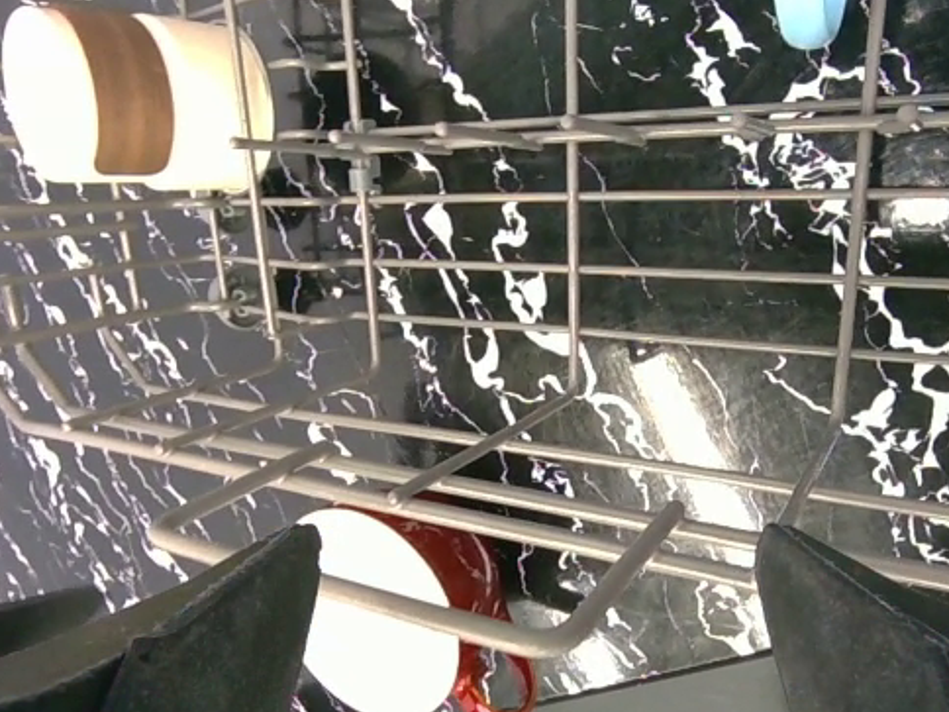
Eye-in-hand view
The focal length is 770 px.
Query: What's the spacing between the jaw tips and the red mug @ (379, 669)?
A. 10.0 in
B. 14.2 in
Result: A
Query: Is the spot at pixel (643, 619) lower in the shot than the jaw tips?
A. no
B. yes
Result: B
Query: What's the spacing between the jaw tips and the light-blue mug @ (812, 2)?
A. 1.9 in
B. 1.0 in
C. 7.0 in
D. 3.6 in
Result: C
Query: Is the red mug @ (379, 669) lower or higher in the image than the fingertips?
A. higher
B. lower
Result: B
